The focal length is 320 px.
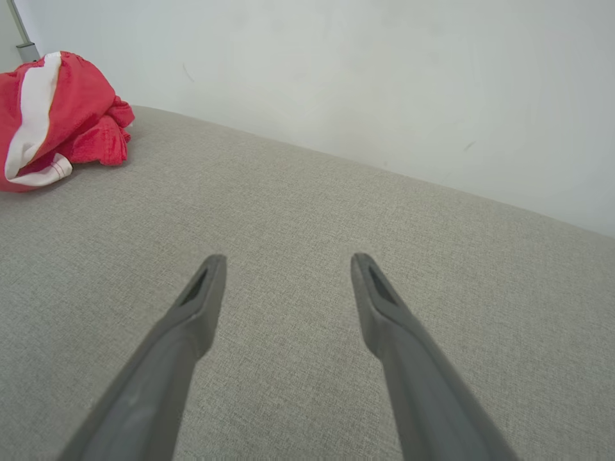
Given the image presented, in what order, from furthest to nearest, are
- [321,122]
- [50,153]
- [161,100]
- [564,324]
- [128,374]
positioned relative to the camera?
[161,100] → [321,122] → [50,153] → [564,324] → [128,374]

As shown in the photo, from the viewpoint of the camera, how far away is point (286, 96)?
1.877 ft

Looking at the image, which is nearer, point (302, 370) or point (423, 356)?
point (423, 356)

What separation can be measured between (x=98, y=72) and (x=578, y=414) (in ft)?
1.90

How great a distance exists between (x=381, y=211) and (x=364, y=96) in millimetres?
272

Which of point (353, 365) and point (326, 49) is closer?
point (353, 365)

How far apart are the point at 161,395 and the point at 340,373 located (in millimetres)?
162

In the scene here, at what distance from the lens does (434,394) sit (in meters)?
0.06

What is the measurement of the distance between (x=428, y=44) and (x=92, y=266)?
0.49 m

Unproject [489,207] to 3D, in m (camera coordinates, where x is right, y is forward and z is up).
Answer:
(0.210, 0.366, 0.027)

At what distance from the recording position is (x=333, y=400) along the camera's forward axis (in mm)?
192

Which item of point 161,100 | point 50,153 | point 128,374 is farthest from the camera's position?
point 161,100

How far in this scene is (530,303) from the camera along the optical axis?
0.830 feet

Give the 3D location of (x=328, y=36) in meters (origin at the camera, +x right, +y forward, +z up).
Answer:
(0.032, 0.484, 0.301)

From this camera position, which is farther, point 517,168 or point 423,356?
point 517,168

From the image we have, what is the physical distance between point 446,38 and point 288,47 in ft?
0.80

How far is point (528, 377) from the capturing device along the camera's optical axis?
0.21 m

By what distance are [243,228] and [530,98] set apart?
1.382 feet

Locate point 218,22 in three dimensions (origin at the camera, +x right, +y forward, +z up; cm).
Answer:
(-15.9, 54.6, 37.1)

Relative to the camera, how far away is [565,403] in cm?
19.8

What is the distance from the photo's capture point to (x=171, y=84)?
0.68 meters

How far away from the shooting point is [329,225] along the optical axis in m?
0.30

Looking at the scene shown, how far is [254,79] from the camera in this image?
1.903 ft
